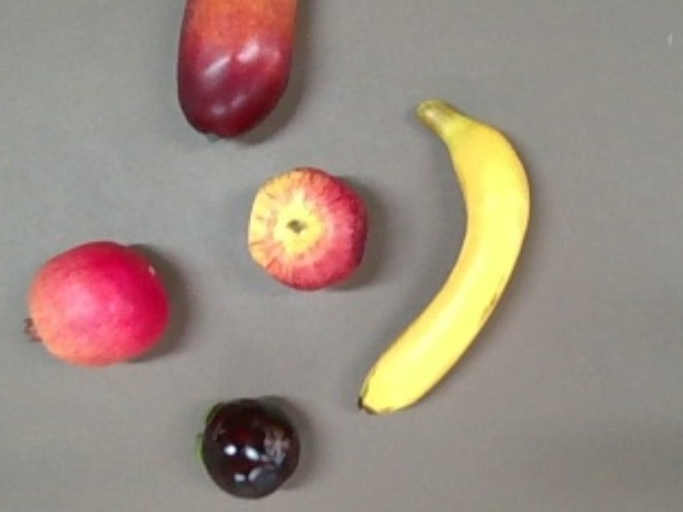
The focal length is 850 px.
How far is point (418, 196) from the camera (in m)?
0.53
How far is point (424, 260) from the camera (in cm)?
53.2
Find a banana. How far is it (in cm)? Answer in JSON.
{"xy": [466, 256], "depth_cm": 49.3}
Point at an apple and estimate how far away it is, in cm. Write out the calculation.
Location: (308, 229)
Opposite edges: (247, 229), (365, 229)
Size in pixels = 365 - 247 = 118 px
Actual size ≈ 6.6 cm
Distance from the camera = focal length · actual size / size in pixels = 850 · 6.6 / 118 = 47.5 cm
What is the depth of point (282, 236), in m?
0.47
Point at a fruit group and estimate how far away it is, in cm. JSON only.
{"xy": [249, 451], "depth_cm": 50.3}
